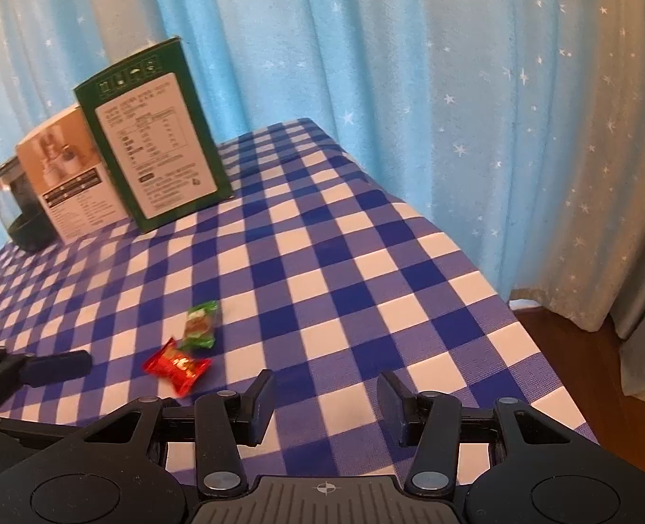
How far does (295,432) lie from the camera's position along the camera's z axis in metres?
0.186

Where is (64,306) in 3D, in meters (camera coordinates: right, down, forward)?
(-0.294, 0.043, 0.325)

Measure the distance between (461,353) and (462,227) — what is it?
0.654 metres

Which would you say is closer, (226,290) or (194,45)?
(226,290)

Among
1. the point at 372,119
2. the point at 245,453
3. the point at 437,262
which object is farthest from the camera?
the point at 372,119

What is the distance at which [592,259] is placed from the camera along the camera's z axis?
32.94 inches

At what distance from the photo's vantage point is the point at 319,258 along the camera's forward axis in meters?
0.295

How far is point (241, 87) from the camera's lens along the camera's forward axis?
597mm

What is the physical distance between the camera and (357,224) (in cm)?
31.7

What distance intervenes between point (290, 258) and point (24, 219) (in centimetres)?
51.5

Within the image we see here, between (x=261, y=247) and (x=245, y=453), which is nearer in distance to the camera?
(x=245, y=453)

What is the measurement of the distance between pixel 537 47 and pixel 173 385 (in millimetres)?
802

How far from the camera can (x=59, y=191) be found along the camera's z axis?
40.9 centimetres

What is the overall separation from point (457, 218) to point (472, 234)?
2.38 inches

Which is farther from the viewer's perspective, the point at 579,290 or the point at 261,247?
the point at 579,290

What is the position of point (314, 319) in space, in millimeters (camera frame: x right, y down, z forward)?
(-6, 40, 249)

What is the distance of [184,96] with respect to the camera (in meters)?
0.328

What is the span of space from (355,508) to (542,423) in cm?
5.3

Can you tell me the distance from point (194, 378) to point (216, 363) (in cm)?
2.3

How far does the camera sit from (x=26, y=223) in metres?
0.440

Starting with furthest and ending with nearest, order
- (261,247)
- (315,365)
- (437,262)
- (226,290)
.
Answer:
(261,247) → (226,290) → (437,262) → (315,365)

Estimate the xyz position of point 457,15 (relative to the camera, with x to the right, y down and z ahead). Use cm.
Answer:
(23.7, -45.2, 49.5)

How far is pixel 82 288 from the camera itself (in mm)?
341
